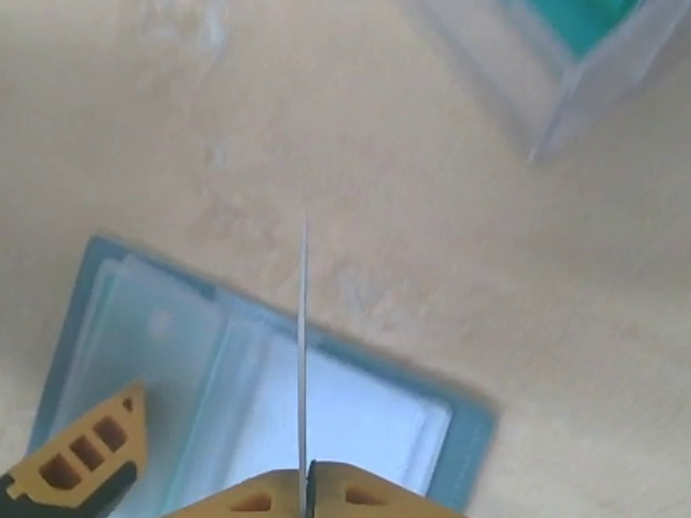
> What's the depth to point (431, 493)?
198 millimetres
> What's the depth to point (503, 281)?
194 millimetres
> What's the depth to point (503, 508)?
192 millimetres
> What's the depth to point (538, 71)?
189 millimetres
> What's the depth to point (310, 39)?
218 millimetres
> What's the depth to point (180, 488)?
230 millimetres
